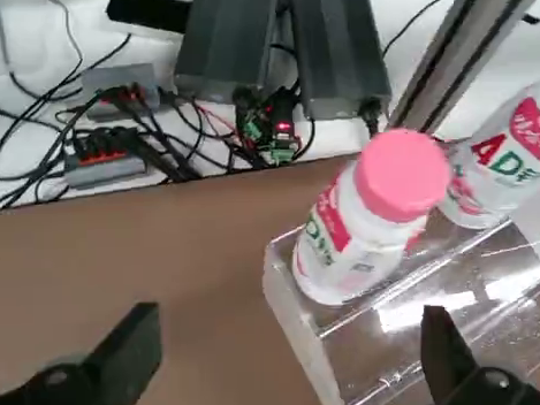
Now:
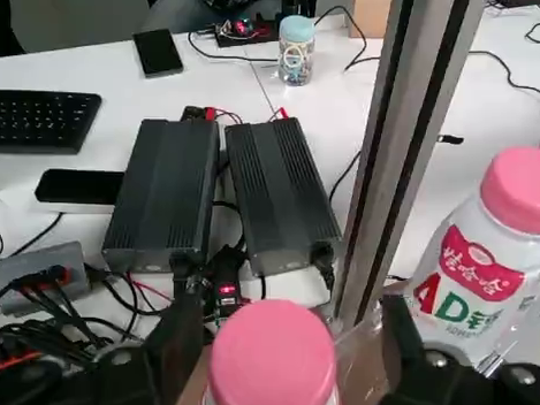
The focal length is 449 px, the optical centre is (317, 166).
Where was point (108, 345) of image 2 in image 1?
[181, 157]
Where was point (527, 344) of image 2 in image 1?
[538, 210]
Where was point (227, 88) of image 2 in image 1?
out of view
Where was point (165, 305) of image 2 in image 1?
[226, 132]
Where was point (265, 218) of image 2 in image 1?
[323, 66]
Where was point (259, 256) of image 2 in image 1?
[314, 101]
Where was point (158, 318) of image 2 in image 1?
[221, 141]
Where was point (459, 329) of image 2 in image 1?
[508, 181]
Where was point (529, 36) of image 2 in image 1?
out of view
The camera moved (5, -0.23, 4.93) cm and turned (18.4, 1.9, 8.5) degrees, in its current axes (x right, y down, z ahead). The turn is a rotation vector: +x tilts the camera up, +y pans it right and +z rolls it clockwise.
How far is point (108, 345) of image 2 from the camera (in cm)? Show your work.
Match in image 1: (181, 157)
Lens distortion: small
With the camera's turn undone = (181, 157) rotated by (-18.4, -1.9, -8.5) degrees = (168, 329)
Parallax in x = 168 − 108 = 60 px
Pixels from centre = 168 − 317 = -149 px
Depth = (focal length × move right − pixels from centre × move ahead) / parallax = (449 × 5 − (-149) × 4.93) / 60 = (2245 − (-734.57)) / 60 = 2979.57 / 60 = 49.7 cm
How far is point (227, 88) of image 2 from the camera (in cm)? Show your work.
Match in image 1: out of view, so can't triangulate
Depth by eye ≈ 86.3 cm
